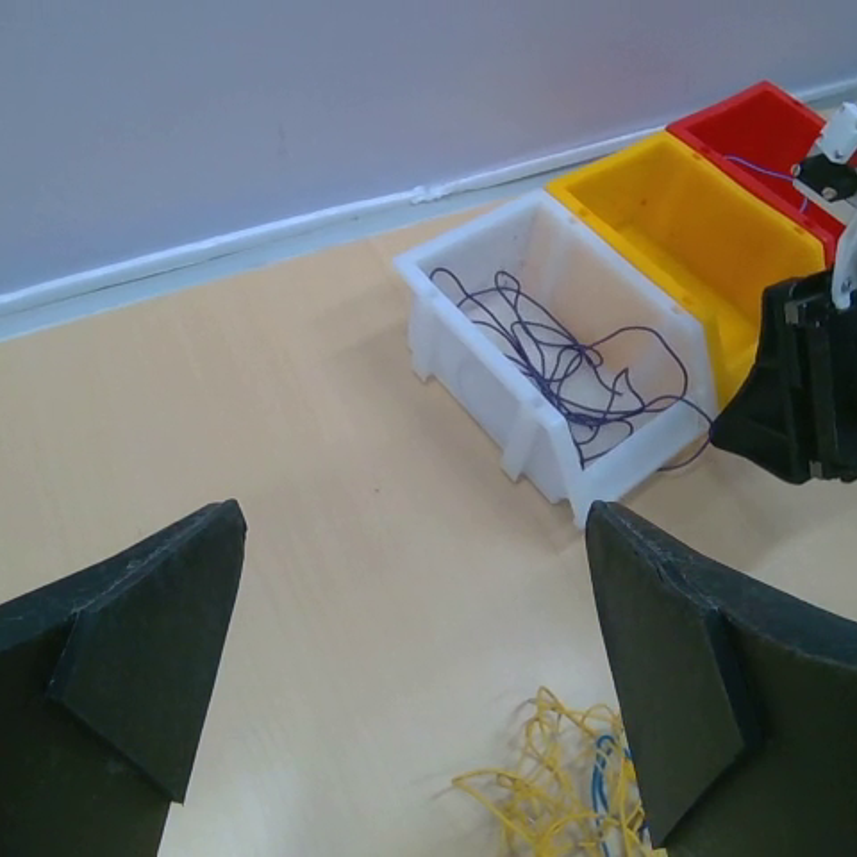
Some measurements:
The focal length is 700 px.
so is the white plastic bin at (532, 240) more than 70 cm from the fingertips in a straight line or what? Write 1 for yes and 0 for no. 0
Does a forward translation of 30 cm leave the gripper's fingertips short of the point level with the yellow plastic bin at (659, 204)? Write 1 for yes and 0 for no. 1
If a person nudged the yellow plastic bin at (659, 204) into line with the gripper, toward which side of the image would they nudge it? left
